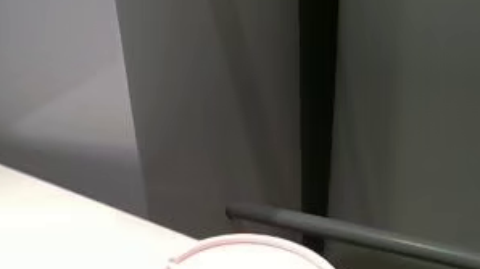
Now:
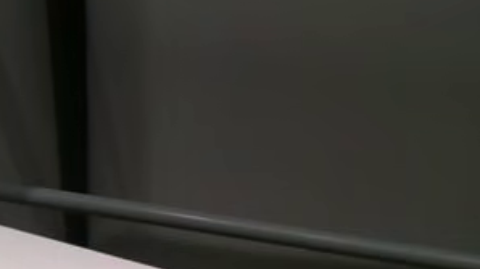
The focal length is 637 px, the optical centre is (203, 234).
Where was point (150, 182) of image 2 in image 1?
[394, 206]
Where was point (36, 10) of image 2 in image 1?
[290, 32]
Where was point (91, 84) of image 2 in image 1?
[338, 104]
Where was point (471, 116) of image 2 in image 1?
out of view
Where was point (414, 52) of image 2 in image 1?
out of view
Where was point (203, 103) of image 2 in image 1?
[461, 127]
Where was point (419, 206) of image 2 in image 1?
out of view
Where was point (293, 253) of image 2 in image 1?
out of view
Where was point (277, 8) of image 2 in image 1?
out of view
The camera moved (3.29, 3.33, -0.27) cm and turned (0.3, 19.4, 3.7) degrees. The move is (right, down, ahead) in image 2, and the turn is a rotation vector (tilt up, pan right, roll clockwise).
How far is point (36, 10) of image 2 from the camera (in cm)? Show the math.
Match in image 1: (290, 32)
Lens distortion: small
Without the rotation = (290, 32) rotated by (-0.3, -19.4, -3.7) degrees = (59, 35)
Parallax in y = 35 − 10 = 25 px
Pixels from centre = 35 − 234 = -199 px
Depth = (focal length × move down − pixels from centre × move ahead) / parallax = (637 × 3.33 − (-199) × (-0.27)) / 25 = (2121.21 − 53.73) / 25 = 2067.48 / 25 = 82.7 cm
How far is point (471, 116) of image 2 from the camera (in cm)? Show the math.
Match in image 1: out of view, so can't triangulate
Depth by eye ≈ 76.9 cm
